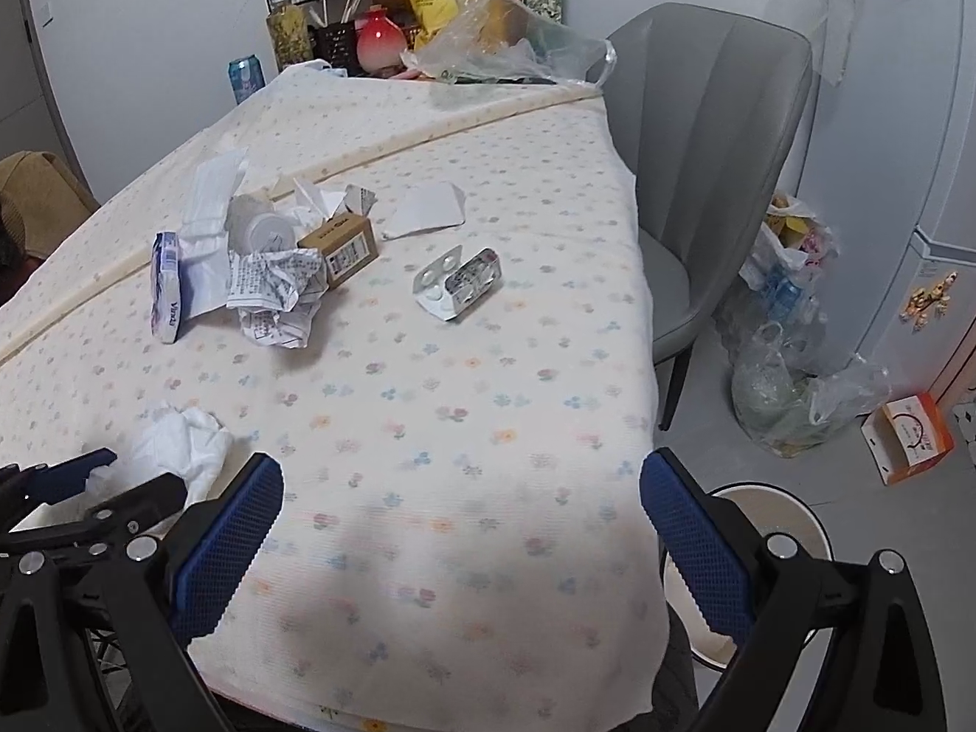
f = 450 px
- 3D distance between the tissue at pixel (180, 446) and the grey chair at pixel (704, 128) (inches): 32.3
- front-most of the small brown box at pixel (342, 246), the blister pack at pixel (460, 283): blister pack
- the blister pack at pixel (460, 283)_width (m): 0.055
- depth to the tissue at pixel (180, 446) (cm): 16.6
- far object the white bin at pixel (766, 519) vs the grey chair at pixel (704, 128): grey chair
